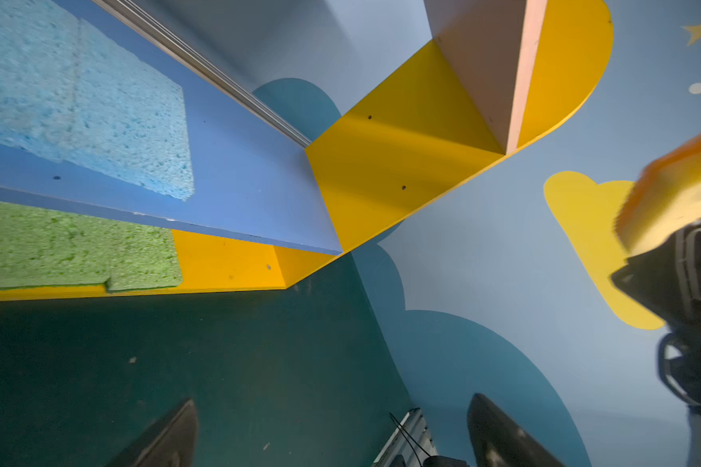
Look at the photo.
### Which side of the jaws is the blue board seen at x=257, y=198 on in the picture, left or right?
left

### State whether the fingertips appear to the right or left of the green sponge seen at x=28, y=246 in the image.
right

